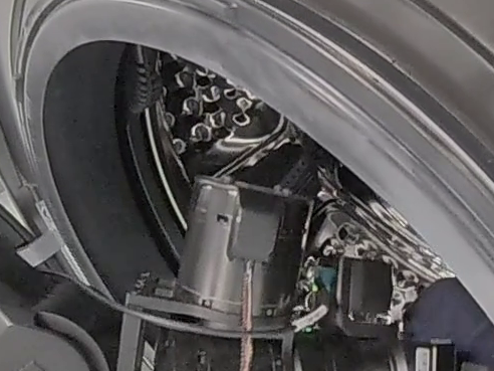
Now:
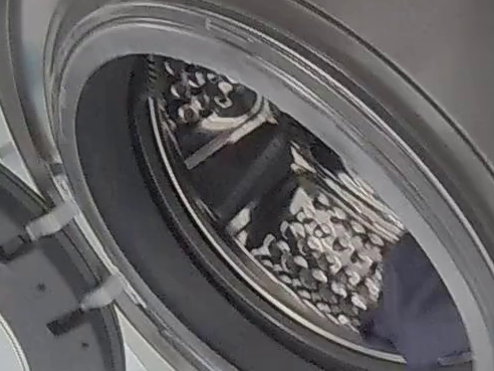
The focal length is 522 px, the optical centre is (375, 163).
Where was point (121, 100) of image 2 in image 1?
[107, 109]
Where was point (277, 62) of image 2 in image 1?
[276, 42]
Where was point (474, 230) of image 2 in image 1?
out of view
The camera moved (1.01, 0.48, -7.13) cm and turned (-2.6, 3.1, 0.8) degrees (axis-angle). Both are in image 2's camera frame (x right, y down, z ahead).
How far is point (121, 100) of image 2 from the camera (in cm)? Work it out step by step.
In image 1: (107, 109)
Lens distortion: too large to triangulate
Estimated depth ~ 32.4 cm
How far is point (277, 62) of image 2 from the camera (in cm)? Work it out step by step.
In image 1: (276, 42)
Lens distortion: small
Corrected for the turn = (276, 42) rotated by (2.6, -3.1, -0.8) degrees = (243, 17)
Disparity in y = 17 - 62 = -45 px
Pixels from centre = 17 - 163 = -146 px
Depth = (focal length * move down - pixels from centre * move ahead) / disparity = (522 * 0.48 - (-146) * (-7.13)) / (-45) = (250.56 - 1040.98) / (-45) = -790.42 / (-45) = 17.6 cm
